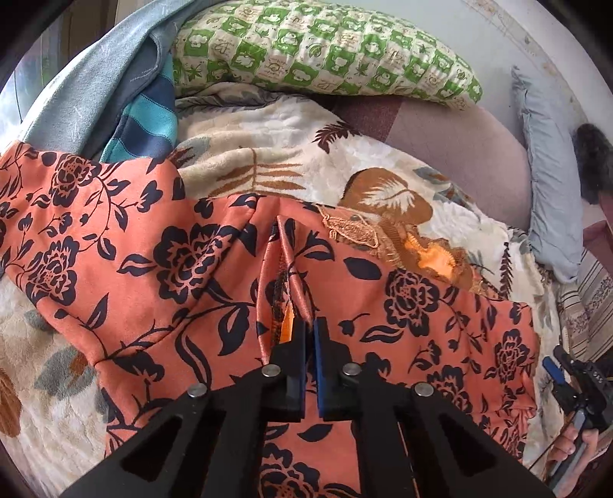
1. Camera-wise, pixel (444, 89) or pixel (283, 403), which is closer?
pixel (283, 403)
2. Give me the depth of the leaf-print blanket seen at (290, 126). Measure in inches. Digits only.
11.2
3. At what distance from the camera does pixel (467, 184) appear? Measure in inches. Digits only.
15.6
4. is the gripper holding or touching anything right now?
Its fingertips are at a raised fold of the orange floral fabric and look to be pinching it.
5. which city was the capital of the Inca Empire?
Cusco, in what is now Peru, was the Inca capital.
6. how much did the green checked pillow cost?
Can't tell, nothing in the photo shows its price.
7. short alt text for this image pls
Gripper over floral clothing on a bed-like surface
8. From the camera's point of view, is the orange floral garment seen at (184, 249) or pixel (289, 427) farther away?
orange floral garment seen at (184, 249)
